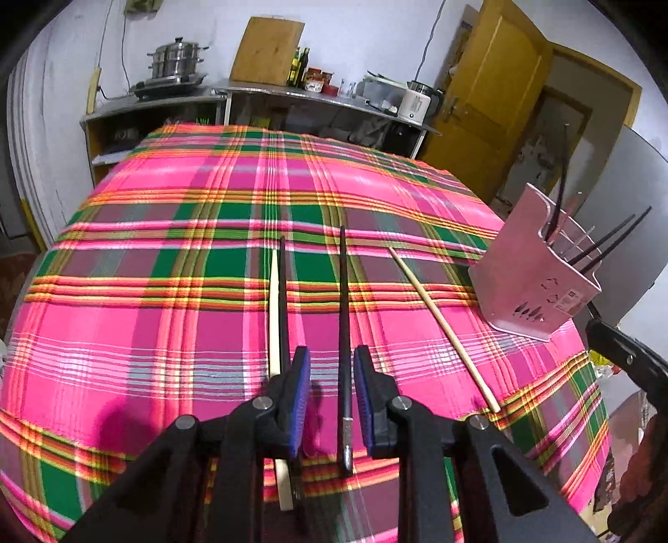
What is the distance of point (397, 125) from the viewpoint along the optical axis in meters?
1.360

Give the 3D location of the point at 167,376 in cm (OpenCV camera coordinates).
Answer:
(-10.2, 5.6, 13.1)

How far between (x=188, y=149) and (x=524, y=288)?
1.633 ft

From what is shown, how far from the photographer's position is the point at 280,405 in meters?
0.080

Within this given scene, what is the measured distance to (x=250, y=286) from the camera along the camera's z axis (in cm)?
19.4

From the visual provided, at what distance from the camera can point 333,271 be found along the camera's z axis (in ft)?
0.748

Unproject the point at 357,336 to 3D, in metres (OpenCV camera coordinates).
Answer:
(0.020, 0.037, 0.190)

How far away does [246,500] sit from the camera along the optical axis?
0.041 metres

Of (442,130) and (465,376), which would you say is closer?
(465,376)

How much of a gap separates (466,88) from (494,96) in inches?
10.05

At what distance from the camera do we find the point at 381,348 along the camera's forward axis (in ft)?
0.616

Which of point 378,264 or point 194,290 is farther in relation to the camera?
point 378,264

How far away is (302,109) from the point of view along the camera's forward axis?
1202 mm

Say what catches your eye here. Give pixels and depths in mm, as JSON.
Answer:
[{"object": "plaid tablecloth", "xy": [166, 334], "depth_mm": 148}]

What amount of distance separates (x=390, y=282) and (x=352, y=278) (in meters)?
0.039

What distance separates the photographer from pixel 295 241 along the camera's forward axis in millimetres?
240

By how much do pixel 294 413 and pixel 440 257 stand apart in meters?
0.273

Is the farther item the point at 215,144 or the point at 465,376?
the point at 215,144
